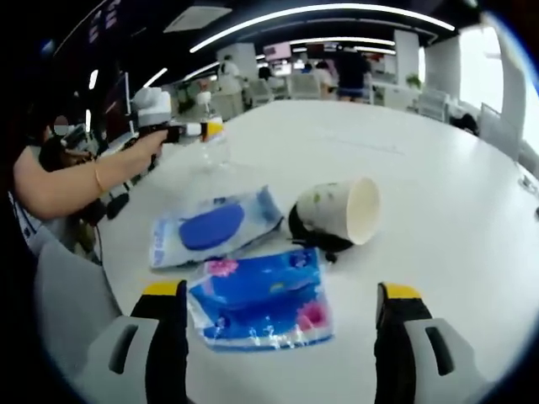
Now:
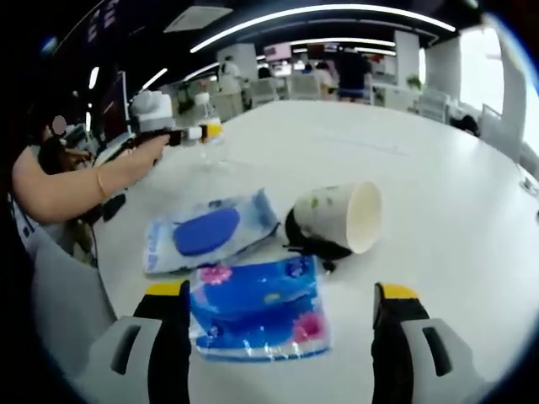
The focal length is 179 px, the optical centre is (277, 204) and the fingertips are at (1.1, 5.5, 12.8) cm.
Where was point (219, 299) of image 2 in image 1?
[226, 290]
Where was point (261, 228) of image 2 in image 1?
[265, 223]
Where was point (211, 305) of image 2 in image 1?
[219, 295]
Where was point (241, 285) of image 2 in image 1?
[247, 277]
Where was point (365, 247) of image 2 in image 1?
[365, 239]
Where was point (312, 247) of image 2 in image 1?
[314, 239]
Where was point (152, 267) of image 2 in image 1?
[158, 262]
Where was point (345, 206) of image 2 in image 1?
[345, 201]
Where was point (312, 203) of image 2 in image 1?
[314, 198]
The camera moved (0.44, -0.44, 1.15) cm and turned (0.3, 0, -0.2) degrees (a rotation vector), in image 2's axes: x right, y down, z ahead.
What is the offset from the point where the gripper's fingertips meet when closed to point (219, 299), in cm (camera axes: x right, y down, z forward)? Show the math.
Match in image 1: (226, 290)
Lens distortion: too large to triangulate
Depth ≈ 15.8 cm
Right of the camera ≈ -6.0 cm
Down from the camera ≈ 9.7 cm
Offset = (right, down, depth) − fingertips = (-6.0, 9.7, 15.8) − (1.1, 5.5, 12.8) = (-7.1, 4.2, 3.0) cm
Between the fingers? no
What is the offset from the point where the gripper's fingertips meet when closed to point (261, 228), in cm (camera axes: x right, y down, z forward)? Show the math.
Match in image 1: (265, 223)
Lens distortion: small
With the camera's turn undone = (265, 223) rotated by (-0.3, 0, 0.2) degrees = (265, 224)
Parallax in x = 265 − 261 = 4 px, too small to triangulate
Depth ≈ 21.4 cm
Right of the camera = (x − centre x) × depth / focal length = (261 − 277) × 21.4 / 179 = -1.9 cm
Down from the camera = (y − centre y) × depth / focal length = (228 − 204) × 21.4 / 179 = 2.9 cm
Offset = (right, down, depth) − fingertips = (-1.9, 2.9, 21.4) − (1.1, 5.5, 12.8) = (-3.0, -2.6, 8.6) cm
Between the fingers? no
